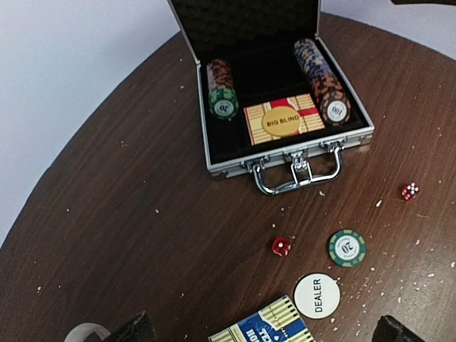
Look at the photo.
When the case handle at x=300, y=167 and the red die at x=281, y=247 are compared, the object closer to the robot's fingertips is the red die.
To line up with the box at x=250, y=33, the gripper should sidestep left.
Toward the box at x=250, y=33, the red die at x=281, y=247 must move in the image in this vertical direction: up.
